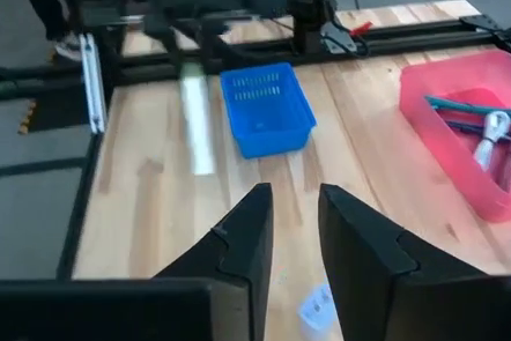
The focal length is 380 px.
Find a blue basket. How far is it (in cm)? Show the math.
Location: (269, 111)
Edge pixels: (229, 118), (305, 100)
Size in pixels = √((305 - 229)² + (118 - 100)²) = 78 px
Real size ≈ 12.5 cm
Distance from the camera = focal length × real size / size in pixels = 380 × 12.5 / 78 = 60.9 cm
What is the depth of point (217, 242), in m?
0.07
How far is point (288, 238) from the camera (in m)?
0.45
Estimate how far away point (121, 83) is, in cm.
66.9
